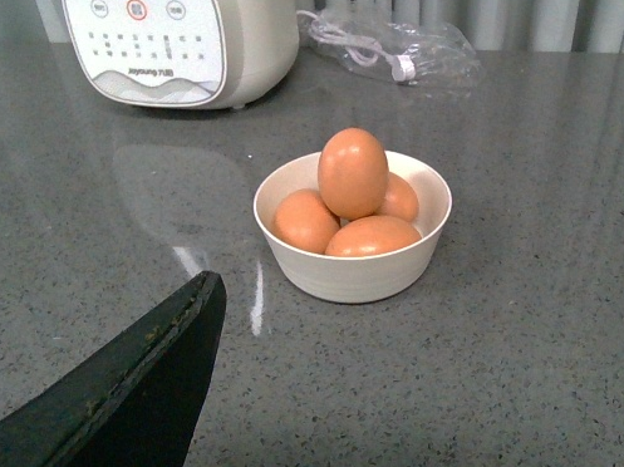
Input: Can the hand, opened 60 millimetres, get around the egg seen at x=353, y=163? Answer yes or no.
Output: Yes
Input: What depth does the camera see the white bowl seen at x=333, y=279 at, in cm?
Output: 27.0
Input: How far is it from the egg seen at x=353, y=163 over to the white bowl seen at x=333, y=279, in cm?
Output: 6.5
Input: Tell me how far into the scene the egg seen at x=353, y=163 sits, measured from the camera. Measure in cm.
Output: 28.2
